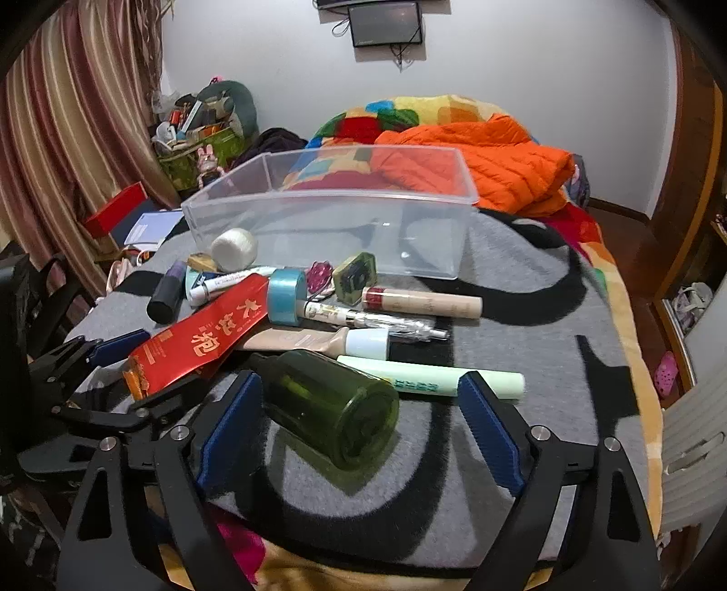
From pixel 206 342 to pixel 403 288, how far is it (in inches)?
5.86

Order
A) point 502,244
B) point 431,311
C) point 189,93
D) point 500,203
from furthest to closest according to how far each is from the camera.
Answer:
point 189,93, point 500,203, point 502,244, point 431,311

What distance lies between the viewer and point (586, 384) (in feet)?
0.44

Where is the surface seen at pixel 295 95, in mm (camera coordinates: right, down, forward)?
(-408, -1351, 1438)

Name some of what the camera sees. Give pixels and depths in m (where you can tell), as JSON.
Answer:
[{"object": "empty clear plastic bin", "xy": [327, 227]}, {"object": "red box", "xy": [116, 212]}, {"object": "grey blanket", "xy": [523, 409]}, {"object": "beige tube", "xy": [423, 303], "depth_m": 0.187}, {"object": "green bottle", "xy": [332, 409], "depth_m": 0.095}, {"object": "red tea packet", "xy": [200, 337], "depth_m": 0.167}]

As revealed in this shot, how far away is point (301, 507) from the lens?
0.10 metres

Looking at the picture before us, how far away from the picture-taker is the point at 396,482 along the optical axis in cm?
11.2

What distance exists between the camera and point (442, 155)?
28.2cm

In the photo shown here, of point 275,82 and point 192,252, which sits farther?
point 275,82

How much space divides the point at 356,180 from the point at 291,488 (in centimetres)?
32.7

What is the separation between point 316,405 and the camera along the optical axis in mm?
100

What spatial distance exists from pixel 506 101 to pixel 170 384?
192.5cm

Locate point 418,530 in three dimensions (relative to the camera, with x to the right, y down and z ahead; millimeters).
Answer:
(27, 102, 93)

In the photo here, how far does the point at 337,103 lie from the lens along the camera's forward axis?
1461mm

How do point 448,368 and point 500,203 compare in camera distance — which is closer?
point 448,368

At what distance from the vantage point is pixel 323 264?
0.23m

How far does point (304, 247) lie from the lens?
0.762ft
